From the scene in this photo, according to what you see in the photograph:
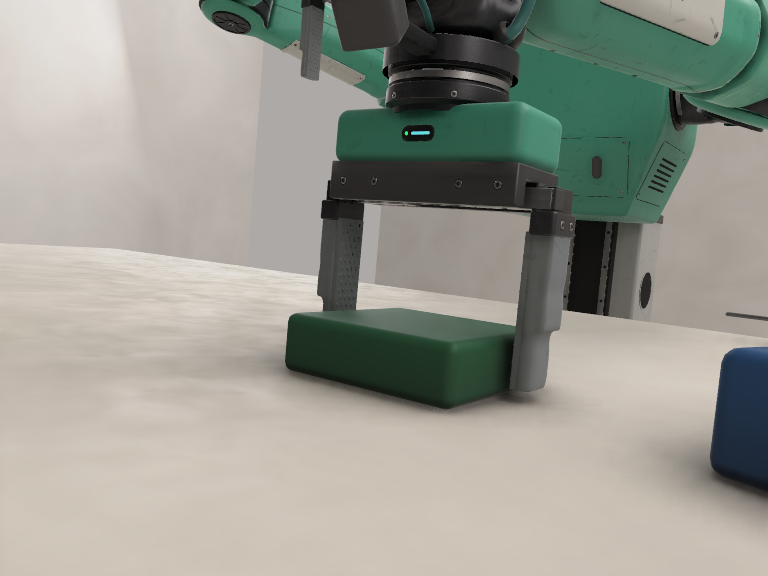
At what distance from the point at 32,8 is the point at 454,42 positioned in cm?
220.6

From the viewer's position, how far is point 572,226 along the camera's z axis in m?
0.318

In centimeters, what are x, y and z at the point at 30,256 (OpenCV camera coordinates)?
(-52.7, -4.7, 101.2)

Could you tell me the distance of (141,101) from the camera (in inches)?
94.57

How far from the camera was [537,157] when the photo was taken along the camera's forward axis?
0.316 m

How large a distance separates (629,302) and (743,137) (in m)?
2.401

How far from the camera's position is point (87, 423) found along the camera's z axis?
22.9 centimetres

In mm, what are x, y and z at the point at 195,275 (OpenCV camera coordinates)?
(-257, -17, 926)

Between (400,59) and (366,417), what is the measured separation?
0.172 meters

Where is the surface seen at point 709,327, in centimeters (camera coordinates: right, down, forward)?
(153.0, 18.6, 319.0)

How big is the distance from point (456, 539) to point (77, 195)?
236.1 cm

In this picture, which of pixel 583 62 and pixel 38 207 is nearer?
pixel 583 62

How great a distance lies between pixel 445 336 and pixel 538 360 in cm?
4.8

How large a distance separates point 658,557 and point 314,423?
12.9 centimetres

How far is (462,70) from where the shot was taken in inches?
12.62

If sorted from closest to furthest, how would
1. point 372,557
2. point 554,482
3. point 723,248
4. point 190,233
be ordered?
point 372,557 < point 554,482 < point 190,233 < point 723,248

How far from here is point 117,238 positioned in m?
2.387

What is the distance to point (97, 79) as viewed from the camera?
226.4 cm

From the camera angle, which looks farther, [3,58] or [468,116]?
[3,58]

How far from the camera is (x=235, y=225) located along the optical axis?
9.214 feet

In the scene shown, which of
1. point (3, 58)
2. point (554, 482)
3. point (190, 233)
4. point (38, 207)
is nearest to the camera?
point (554, 482)

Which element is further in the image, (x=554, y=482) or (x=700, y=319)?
(x=700, y=319)

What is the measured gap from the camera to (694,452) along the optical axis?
0.260 meters
